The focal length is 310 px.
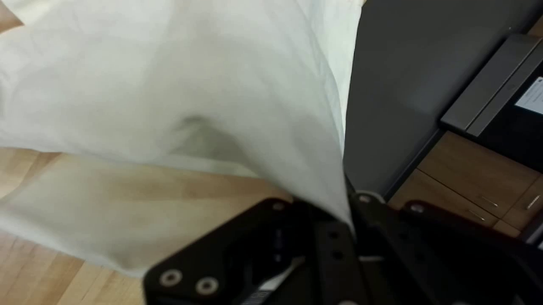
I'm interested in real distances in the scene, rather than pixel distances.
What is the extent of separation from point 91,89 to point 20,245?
0.531ft

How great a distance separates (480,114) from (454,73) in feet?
0.999

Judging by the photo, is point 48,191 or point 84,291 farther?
point 84,291

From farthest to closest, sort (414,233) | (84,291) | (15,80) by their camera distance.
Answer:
(84,291)
(15,80)
(414,233)

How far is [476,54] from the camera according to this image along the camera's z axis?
1.985 m

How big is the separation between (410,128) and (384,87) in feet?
1.532

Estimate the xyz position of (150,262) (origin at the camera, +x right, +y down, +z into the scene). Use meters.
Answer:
(-0.090, 0.082, 0.231)

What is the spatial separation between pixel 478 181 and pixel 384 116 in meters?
0.702

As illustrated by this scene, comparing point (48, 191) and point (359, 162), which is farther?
point (359, 162)

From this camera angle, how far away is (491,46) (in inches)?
79.73

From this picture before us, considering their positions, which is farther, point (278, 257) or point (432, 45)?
point (432, 45)

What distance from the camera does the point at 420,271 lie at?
0.261 feet

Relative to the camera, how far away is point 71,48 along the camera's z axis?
0.660 ft

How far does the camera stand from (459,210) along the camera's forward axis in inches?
73.50

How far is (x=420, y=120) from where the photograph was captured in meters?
2.015

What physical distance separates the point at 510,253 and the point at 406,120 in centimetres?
200.7

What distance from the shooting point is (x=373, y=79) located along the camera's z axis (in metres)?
1.621

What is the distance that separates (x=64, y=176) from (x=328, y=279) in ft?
0.746

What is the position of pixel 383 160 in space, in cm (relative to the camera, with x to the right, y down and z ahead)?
(72.5, 5.3, 201.2)

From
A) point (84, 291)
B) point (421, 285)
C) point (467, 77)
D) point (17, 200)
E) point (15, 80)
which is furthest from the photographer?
point (467, 77)

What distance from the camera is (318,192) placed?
13.2 centimetres

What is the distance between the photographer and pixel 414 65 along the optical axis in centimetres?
173.6

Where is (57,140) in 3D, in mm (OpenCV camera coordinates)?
(-141, -8, 206)
